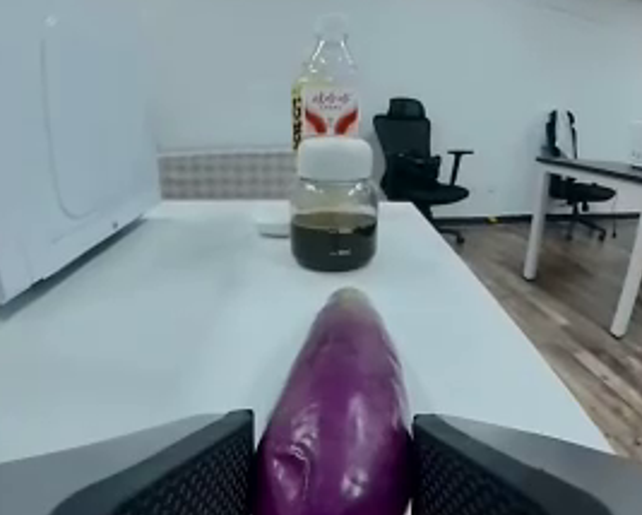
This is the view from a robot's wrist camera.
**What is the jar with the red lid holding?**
The jar's lid is actually white, and it holds a dark liquid.

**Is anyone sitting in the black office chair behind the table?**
No, it's empty.

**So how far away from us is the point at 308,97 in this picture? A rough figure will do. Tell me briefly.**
Estimated at 0.3 m.

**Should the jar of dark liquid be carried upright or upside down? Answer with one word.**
Upright

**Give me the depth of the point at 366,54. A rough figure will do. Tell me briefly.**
2.6 m or so.

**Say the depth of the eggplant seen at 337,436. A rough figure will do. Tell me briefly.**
That's 0.1 m.

